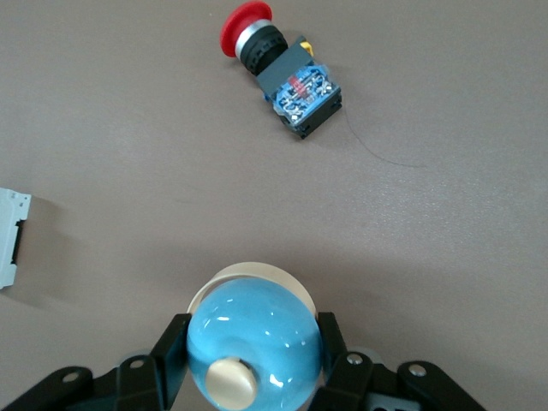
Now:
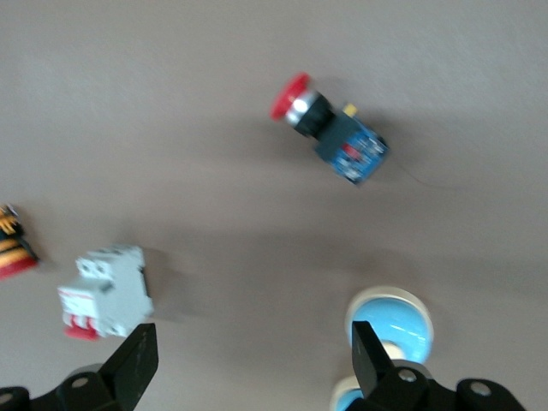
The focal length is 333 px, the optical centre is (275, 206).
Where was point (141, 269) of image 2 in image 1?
[20, 223]
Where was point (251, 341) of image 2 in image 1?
[124, 348]
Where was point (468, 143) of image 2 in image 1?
[428, 115]
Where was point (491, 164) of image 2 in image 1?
[451, 142]
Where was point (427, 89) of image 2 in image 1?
[390, 54]
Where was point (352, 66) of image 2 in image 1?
[317, 23]
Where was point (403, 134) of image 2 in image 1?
[359, 97]
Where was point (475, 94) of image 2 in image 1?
[438, 65]
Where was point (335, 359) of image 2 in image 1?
hidden
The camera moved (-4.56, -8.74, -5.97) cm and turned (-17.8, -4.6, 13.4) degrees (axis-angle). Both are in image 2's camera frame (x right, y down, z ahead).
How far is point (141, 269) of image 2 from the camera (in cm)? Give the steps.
In image 1: (20, 223)
Lens distortion: small
With the camera's turn undone = (20, 223) rotated by (17.8, 4.6, -13.4) degrees = (57, 174)
Disparity in y = 174 - 269 = -95 px
Pixels from centre = 174 - 206 = -32 px
Depth = (focal length · move down - pixels from centre · move ahead) / disparity = (333 · (-8.74) - (-32) · (-5.97)) / (-95) = (-2910.42 - 191.04) / (-95) = -3101.46 / (-95) = 32.6 cm
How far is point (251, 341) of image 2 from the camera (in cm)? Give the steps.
In image 1: (124, 348)
Lens distortion: small
With the camera's turn undone = (124, 348) rotated by (17.8, 4.6, -13.4) degrees = (188, 259)
Disparity in y = 259 - 341 = -82 px
Pixels from centre = 259 - 206 = 53 px
Depth = (focal length · move down - pixels from centre · move ahead) / disparity = (333 · (-8.74) - 53 · (-5.97)) / (-82) = (-2910.42 - (-316.41)) / (-82) = -2594.01 / (-82) = 31.6 cm
